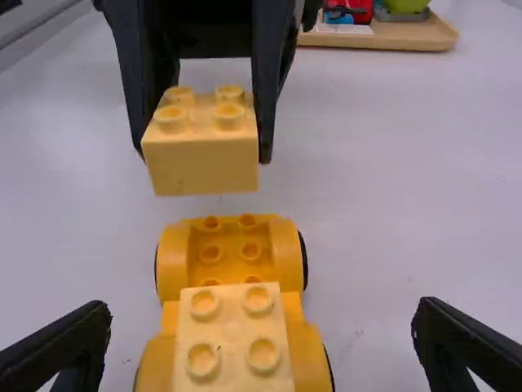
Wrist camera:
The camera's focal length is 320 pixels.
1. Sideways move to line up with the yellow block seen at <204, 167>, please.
About 1.7 centimetres left.
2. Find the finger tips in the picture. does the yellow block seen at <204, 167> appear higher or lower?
The yellow block seen at <204, 167> is higher in the picture.
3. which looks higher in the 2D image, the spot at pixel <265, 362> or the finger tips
In the 2D image, the finger tips appear higher than the spot at pixel <265, 362>.
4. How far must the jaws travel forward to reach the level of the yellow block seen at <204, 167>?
Roughly 1.6 centimetres ahead of the tips.
